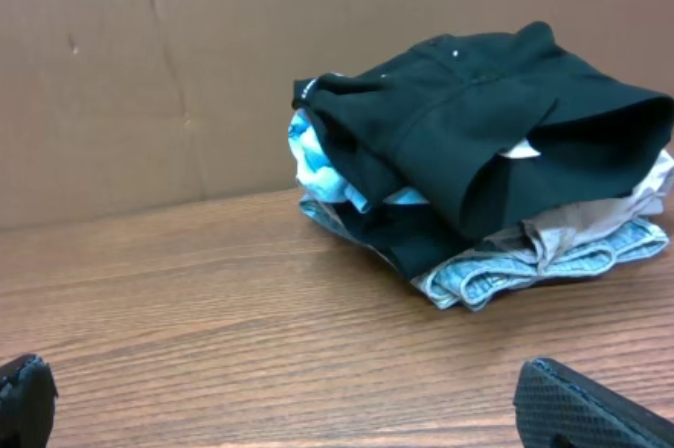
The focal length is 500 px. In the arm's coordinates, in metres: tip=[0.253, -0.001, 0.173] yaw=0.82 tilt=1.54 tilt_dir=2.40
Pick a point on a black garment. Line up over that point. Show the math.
Black garment: pixel (488, 122)
Spot straight below the gripper: below the image
Gap right in the image ≈ 0.127 m
Gap up in the image ≈ 0.249 m
Image right, in the arm's axes = (cos(yaw), sin(yaw)) = (cos(0.82), sin(0.82)) = (0.682, 0.731)
Image up, in the arm's axes = (-sin(yaw), cos(yaw)) = (-0.731, 0.682)
Move = gap right × image right + gap up × image up = 0.127 × (0.682, 0.731) + 0.249 × (-0.731, 0.682) = (-0.095, 0.263) m
Target = tip + move = (0.253, -0.001) + (-0.095, 0.263) = (0.158, 0.262) m
Length of the move = √((-0.095)² + 0.263²) = 0.280 m
Lined up before the move (within 0.02 m)? 0.280 ≥ 0.02, so no
